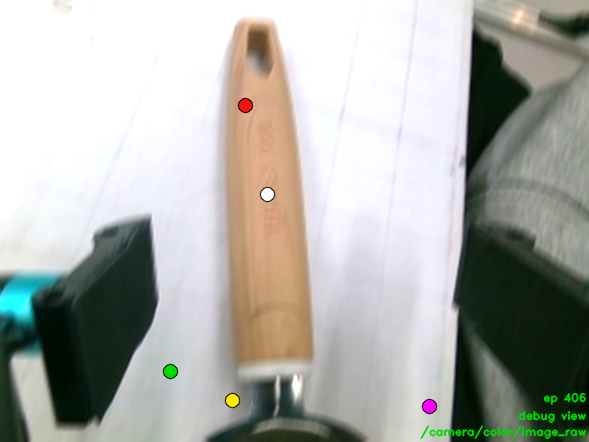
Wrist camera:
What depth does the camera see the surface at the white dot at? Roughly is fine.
12 cm
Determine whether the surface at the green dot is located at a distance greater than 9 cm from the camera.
Yep
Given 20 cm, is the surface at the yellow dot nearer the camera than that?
Yep
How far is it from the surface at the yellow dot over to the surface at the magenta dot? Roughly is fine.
6 cm
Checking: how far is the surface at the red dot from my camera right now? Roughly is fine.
13 cm
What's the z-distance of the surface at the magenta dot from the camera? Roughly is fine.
13 cm
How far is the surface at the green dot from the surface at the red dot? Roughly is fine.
8 cm
